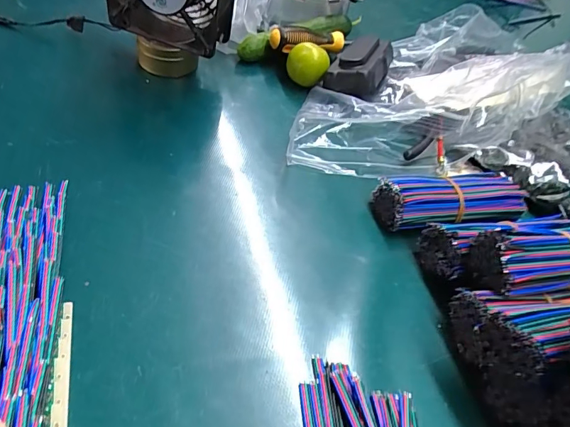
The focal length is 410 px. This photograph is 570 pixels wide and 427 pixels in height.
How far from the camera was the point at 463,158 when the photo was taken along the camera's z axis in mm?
397

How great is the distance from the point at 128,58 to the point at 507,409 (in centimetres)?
43.7

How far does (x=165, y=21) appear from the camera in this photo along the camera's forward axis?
0.401 metres

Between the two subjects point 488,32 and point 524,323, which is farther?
point 488,32

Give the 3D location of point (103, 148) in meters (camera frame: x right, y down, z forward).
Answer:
(-0.160, -0.057, 0.342)

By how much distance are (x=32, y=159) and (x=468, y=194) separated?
13.45 inches

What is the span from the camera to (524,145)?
1.324ft

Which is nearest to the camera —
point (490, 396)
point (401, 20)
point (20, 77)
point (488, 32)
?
point (490, 396)

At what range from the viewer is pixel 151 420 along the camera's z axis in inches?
8.53

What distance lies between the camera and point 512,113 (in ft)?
1.247

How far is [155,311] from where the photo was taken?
25.7cm

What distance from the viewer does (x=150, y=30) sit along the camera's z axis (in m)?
0.401

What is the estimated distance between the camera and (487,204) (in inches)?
13.32

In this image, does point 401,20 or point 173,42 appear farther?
point 401,20

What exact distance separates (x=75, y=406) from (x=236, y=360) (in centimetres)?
9.2

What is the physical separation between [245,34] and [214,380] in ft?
1.173

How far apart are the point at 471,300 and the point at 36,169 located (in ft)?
1.060

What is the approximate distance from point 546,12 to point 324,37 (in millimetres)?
397

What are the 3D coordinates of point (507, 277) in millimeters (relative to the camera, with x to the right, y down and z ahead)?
(125, 37, 264)

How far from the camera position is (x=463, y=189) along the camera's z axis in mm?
338

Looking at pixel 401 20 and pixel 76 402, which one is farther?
pixel 401 20

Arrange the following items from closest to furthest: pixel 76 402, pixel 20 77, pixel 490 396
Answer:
pixel 76 402
pixel 490 396
pixel 20 77

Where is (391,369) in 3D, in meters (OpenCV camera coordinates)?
(0.062, 0.094, 0.267)
